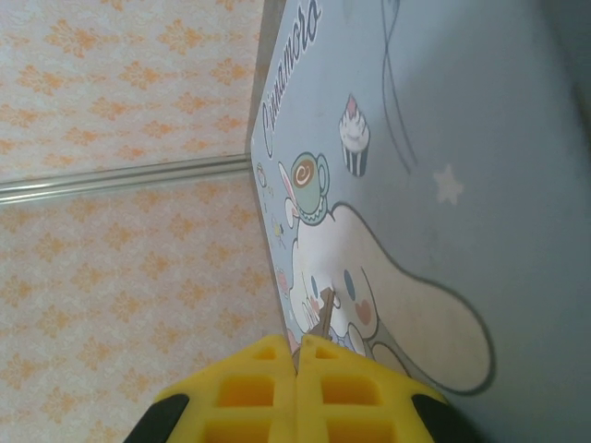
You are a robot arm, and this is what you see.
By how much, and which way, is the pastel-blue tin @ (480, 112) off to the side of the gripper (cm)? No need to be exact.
right: 3 centimeters
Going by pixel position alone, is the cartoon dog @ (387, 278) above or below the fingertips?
above
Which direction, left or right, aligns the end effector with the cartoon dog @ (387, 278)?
right
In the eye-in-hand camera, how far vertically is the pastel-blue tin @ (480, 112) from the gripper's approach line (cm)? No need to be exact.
up: 6 centimeters
